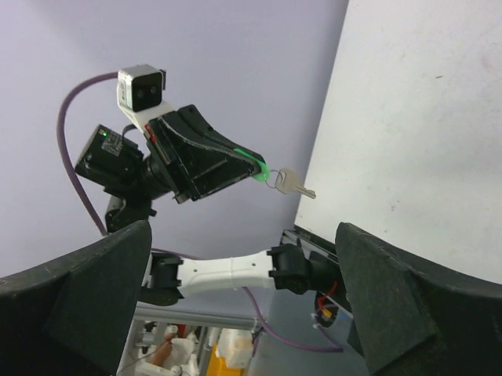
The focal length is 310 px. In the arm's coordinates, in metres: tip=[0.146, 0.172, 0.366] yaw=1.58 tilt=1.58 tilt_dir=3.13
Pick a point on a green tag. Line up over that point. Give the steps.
Green tag: pixel (263, 175)
Where the gripper would land: right of the image
Error right in the image: about -0.085 m
Error up in the image: about 0.125 m
Image right, in the arm's axes = (cos(yaw), sin(yaw)) = (cos(1.58), sin(1.58)) = (-0.009, 1.000)
Image up, in the arm's axes = (-sin(yaw), cos(yaw)) = (-1.000, -0.009)
Move = error right * image right + error up * image up = -0.085 * (-0.009, 1.000) + 0.125 * (-1.000, -0.009) = (-0.124, -0.086) m
Goal = tip + move = (0.146, 0.172) + (-0.124, -0.086) = (0.022, 0.086) m
Length of the move = sqrt((-0.124)^2 + (-0.086)^2) = 0.151 m
Lined up before the move (within 0.02 m)? 0.151 >= 0.02, so no
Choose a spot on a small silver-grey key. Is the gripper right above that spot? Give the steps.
Small silver-grey key: pixel (288, 183)
Where the gripper would land: right of the image
Error right in the image: about -0.084 m
Error up in the image: about 0.122 m
Image right, in the arm's axes = (cos(yaw), sin(yaw)) = (cos(1.58), sin(1.58)) = (-0.009, 1.000)
Image up, in the arm's axes = (-sin(yaw), cos(yaw)) = (-1.000, -0.009)
Move = error right * image right + error up * image up = -0.084 * (-0.009, 1.000) + 0.122 * (-1.000, -0.009) = (-0.121, -0.085) m
Goal = tip + move = (0.146, 0.172) + (-0.121, -0.085) = (0.025, 0.087) m
Length of the move = sqrt((-0.121)^2 + (-0.085)^2) = 0.148 m
Lined up (within 0.02 m)? 0.148 >= 0.02, so no
